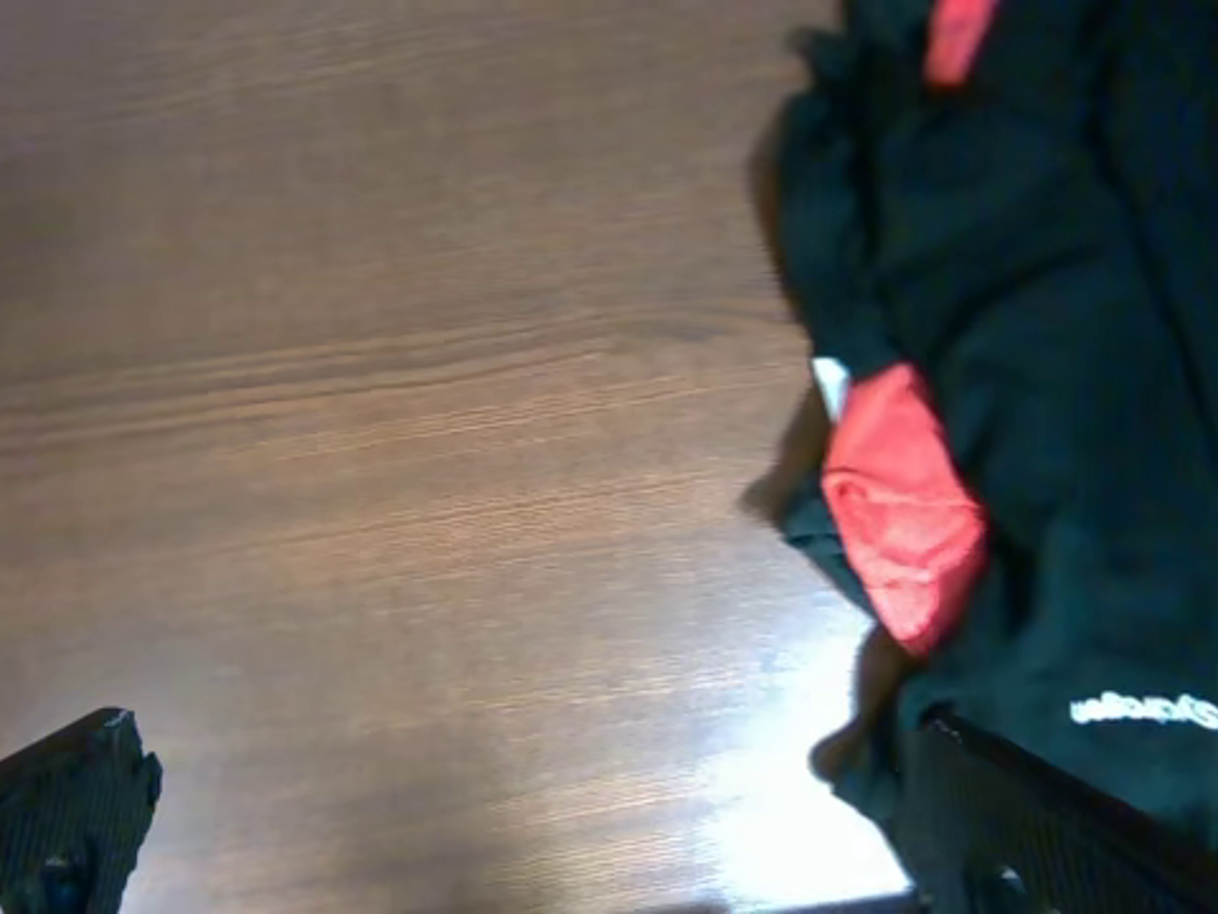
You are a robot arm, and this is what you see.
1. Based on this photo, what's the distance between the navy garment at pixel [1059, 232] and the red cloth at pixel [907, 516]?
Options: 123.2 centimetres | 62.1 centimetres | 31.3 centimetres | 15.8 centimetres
15.8 centimetres
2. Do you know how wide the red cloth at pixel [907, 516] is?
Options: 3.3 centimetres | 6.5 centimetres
6.5 centimetres
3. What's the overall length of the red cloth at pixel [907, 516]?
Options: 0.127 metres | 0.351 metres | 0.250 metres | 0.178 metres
0.127 metres
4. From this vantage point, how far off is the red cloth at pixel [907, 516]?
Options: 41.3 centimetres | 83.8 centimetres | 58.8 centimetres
41.3 centimetres
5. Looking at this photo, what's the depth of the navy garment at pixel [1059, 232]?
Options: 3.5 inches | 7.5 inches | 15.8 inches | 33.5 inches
15.8 inches
